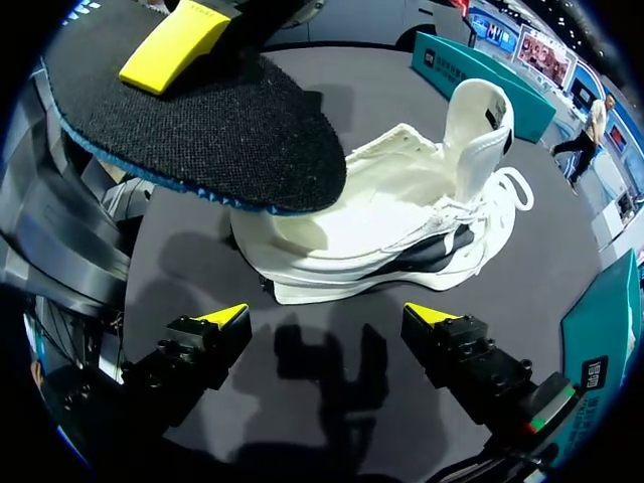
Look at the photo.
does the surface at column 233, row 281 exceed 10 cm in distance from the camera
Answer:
yes
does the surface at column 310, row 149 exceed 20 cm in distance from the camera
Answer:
no
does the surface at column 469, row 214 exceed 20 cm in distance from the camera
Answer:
no
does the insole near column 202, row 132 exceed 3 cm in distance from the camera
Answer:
yes
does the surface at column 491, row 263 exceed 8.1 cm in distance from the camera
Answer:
yes
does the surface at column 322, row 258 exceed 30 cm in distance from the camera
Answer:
no
